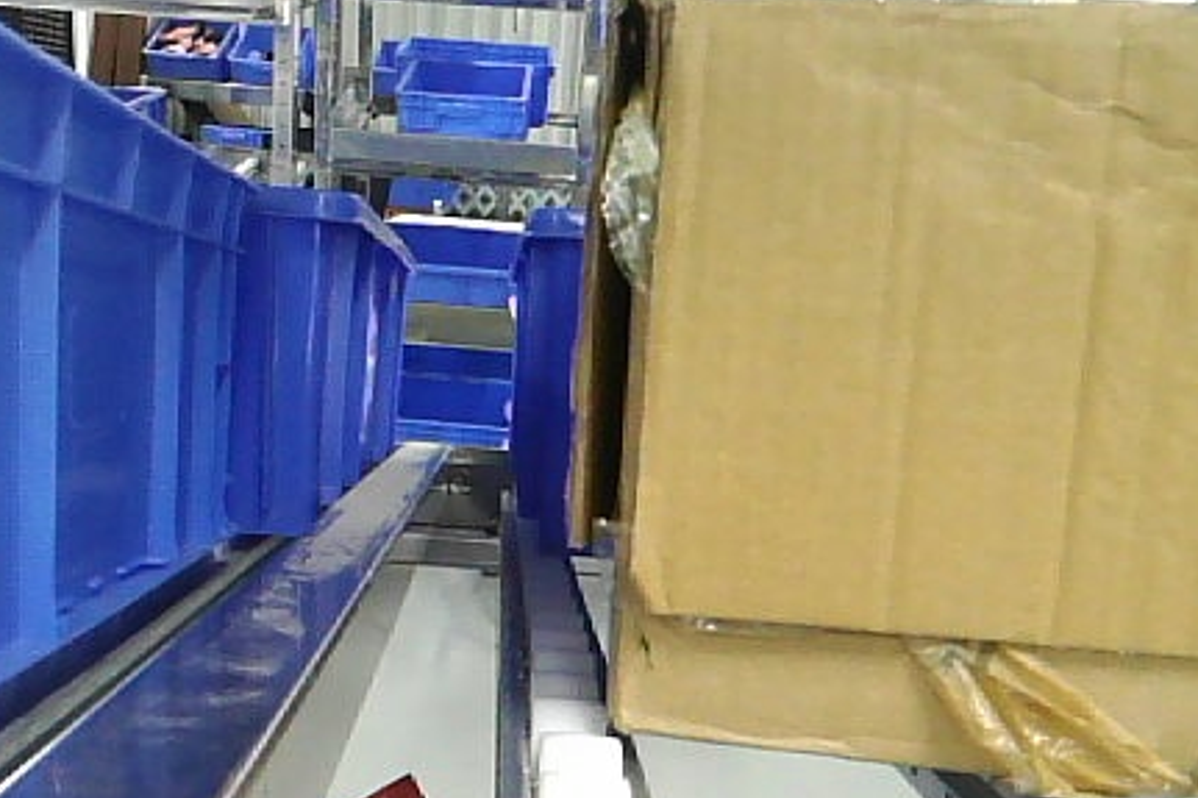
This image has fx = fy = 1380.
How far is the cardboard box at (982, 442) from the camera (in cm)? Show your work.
Actual size ≈ 18.6 cm
Edges: (975, 768), (993, 6)
Size in pixels = √((993 − 975)² + (768 − 6)²) = 762 px
Distance from the camera = focal length × actual size / size in pixels = 1380 × 18.6 / 762 = 33.7 cm
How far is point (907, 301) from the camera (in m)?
0.341
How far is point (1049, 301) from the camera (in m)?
0.337
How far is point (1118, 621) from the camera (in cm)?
34.5
